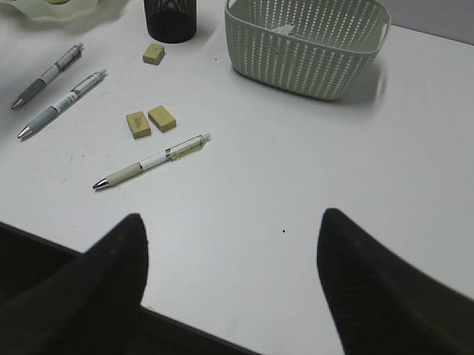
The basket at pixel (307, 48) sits 37 centimeters from the gripper's fingertips.
